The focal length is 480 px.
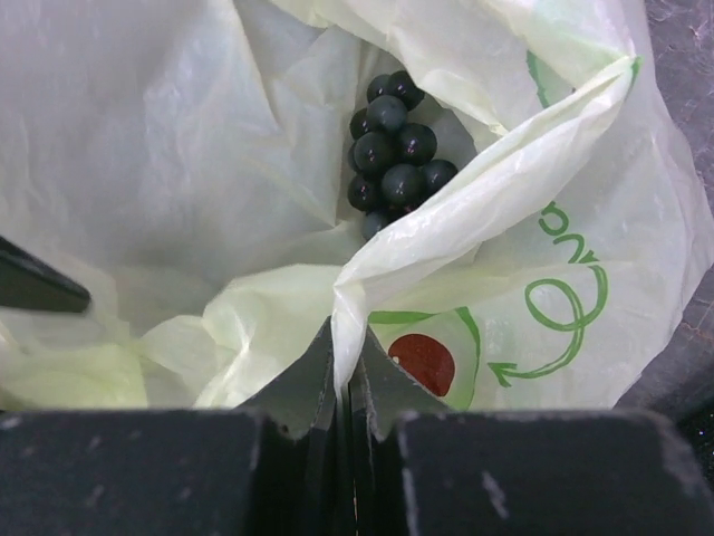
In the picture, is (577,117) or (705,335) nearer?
(577,117)

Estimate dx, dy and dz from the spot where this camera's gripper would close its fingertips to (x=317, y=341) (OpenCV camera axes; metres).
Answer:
(-0.006, 0.000, -0.032)

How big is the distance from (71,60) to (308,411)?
24.9cm

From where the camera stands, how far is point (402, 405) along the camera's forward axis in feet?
0.261

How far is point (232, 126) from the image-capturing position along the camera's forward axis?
24.8 cm

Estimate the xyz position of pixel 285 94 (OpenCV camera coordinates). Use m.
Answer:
(-0.036, -0.087, 0.241)

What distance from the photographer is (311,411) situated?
77mm

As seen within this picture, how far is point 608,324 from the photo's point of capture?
0.136 m

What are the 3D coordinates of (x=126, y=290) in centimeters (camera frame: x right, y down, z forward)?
(-12.1, 1.2, 25.1)

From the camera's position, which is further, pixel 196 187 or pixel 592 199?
pixel 196 187

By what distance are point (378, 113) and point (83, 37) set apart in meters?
0.158

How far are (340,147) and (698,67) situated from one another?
17.8 centimetres

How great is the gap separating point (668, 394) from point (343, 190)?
183 millimetres

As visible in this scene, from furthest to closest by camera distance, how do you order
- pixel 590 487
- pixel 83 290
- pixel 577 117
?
pixel 83 290
pixel 577 117
pixel 590 487

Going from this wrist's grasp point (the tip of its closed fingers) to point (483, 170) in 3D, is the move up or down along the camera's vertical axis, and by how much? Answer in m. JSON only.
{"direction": "up", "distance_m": 0.040}

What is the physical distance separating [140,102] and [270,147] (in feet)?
0.249

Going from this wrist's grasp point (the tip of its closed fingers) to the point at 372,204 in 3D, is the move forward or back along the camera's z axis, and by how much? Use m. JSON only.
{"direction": "forward", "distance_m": 0.070}

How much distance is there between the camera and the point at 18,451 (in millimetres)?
32

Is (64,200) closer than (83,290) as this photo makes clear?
No

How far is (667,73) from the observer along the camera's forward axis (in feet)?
0.773

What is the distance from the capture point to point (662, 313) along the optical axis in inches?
5.35

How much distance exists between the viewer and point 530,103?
141mm

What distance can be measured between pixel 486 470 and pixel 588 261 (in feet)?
0.395

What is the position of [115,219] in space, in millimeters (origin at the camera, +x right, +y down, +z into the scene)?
(-127, -25, 250)

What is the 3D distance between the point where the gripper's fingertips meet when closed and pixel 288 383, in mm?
60

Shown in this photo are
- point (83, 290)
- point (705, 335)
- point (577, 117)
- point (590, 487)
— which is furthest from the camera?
point (705, 335)

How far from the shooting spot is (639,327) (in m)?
0.137
